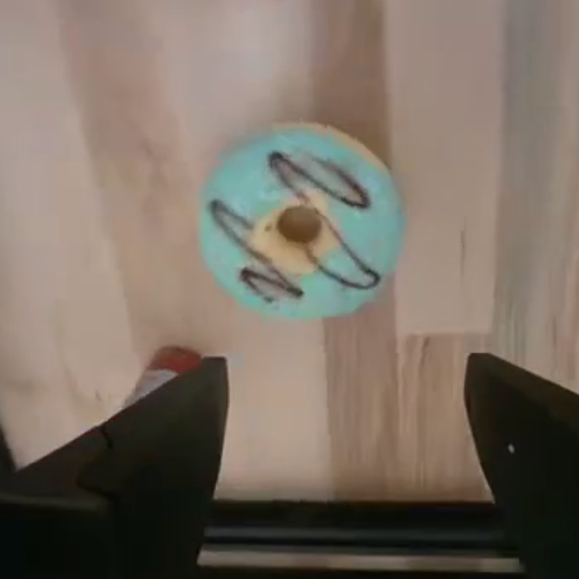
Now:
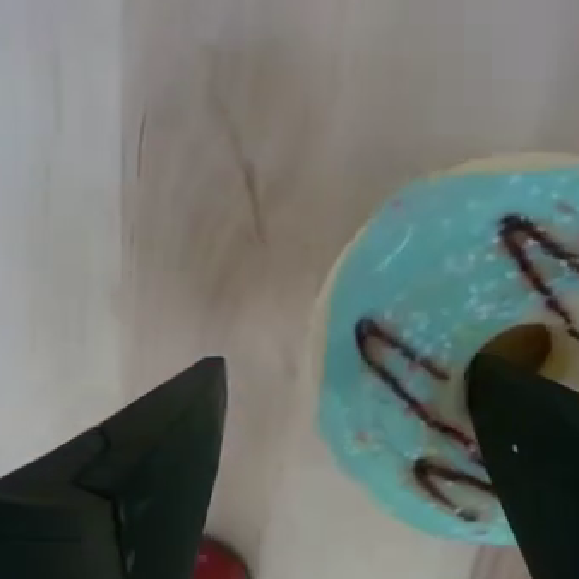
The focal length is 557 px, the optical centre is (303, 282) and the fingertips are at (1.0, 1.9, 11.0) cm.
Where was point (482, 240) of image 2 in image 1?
[262, 164]
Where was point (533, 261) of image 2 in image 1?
[284, 173]
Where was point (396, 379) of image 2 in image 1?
[229, 228]
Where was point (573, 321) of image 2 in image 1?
[312, 204]
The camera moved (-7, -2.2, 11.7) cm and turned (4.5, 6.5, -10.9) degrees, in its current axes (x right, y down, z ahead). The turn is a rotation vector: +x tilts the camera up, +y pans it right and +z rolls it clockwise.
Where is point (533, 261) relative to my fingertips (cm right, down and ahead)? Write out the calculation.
In image 1: (284, 173)
Lens distortion: small
Without the rotation = (284, 173) rotated by (-4.5, -6.5, 10.9) degrees = (238, 209)
Disparity in x = 238 - 533 = -295 px
Pixels from centre = 238 - 303 = -65 px
Depth = (focal length * move right - pixels from centre * move ahead) / disparity = (557 * (-7) - (-65) * 11.7) / (-295) = (-3899 - (-760.5)) / (-295) = -3138.5 / (-295) = 10.6 cm
Right of the camera = (x - centre x) * depth / focal length = (533 - 303) * 10.6 / 557 = 4.4 cm
Down from the camera = (y - centre y) * depth / focal length = (261 - 282) * 10.6 / 557 = -0.4 cm
From the fingertips = (right, down, depth) - fingertips = (4.4, -0.4, 10.6) - (1.0, 1.9, 11.0) = (3.4, -2.3, -0.4) cm
Is that point where the fingertips would close? no
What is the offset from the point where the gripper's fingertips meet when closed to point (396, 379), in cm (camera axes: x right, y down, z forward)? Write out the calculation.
In image 1: (229, 228)
Lens distortion: small
Without the rotation = (229, 228) rotated by (-4.5, -6.5, 10.9) degrees = (172, 252)
Disparity in x = 172 - 396 = -224 px
Pixels from centre = 172 - 303 = -131 px
Depth = (focal length * move right - pixels from centre * move ahead) / disparity = (557 * (-7) - (-131) * 11.7) / (-224) = (-3899 - (-1532.7)) / (-224) = -2366.3 / (-224) = 10.6 cm
Right of the camera = (x - centre x) * depth / focal length = (396 - 303) * 10.6 / 557 = 1.8 cm
Down from the camera = (y - centre y) * depth / focal length = (379 - 282) * 10.6 / 557 = 1.8 cm
From the fingertips = (right, down, depth) - fingertips = (1.8, 1.8, 10.6) - (1.0, 1.9, 11.0) = (0.8, -0.1, -0.4) cm
Is that point where the fingertips would close? yes
